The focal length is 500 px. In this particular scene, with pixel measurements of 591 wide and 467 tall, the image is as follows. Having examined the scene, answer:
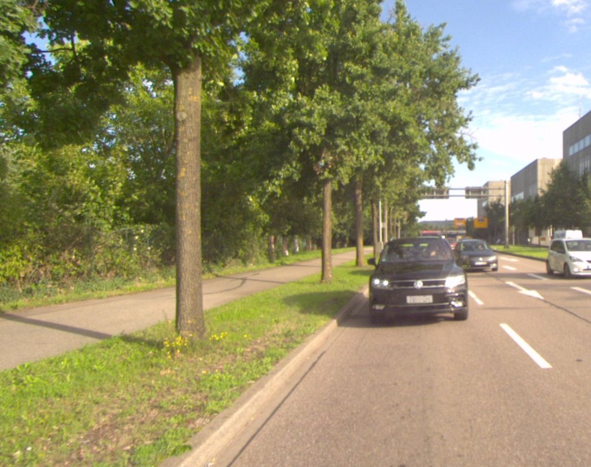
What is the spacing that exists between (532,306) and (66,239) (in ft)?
36.6

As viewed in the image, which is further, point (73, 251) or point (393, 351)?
point (73, 251)

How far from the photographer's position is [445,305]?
8.26 m

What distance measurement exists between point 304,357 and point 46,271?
304 inches

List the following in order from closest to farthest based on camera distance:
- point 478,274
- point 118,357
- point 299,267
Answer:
point 118,357 → point 478,274 → point 299,267

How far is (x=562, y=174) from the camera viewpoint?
66.7m

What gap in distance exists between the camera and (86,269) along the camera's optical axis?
44.5 feet

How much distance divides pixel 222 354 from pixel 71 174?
1328cm

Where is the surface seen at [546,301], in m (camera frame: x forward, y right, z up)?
(11.47, 6.42, -1.72)

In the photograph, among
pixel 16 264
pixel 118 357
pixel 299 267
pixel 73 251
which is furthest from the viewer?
pixel 299 267

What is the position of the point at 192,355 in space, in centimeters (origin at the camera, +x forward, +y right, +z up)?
(650, -114, -150)

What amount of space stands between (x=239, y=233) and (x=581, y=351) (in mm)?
18289

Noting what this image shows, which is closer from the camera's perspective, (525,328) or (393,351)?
(393,351)

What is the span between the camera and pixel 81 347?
8.27 metres

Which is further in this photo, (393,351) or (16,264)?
(16,264)

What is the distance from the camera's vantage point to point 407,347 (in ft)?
25.1

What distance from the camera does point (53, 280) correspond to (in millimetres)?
12890

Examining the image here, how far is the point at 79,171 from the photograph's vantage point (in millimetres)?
17838

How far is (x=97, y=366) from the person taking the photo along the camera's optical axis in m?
6.91

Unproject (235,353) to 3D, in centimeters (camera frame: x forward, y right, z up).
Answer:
(704, -70, -163)

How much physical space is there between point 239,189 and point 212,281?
161 inches

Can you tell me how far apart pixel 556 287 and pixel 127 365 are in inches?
506

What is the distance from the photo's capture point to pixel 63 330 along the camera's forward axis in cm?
957
